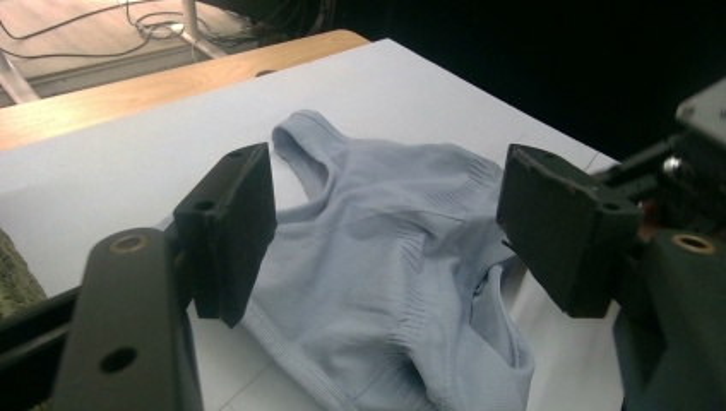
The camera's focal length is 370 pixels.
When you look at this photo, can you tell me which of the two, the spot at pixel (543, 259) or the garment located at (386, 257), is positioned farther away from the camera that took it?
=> the garment located at (386, 257)
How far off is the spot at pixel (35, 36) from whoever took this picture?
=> 159.7 cm
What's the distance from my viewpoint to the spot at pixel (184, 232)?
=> 7.7 cm
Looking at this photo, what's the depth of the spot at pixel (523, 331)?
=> 30.2 cm
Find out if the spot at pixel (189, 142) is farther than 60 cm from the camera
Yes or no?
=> no
